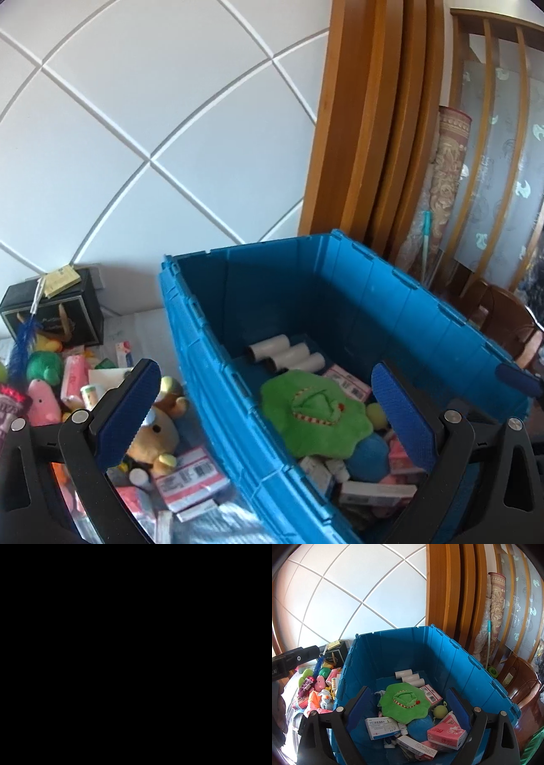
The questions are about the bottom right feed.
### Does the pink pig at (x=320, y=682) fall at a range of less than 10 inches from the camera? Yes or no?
no

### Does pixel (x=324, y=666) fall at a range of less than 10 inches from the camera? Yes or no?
no

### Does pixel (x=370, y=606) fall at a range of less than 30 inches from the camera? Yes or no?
yes

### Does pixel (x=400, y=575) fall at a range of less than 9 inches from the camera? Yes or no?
no

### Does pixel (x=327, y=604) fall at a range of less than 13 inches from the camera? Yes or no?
no

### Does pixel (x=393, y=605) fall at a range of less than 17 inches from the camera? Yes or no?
no

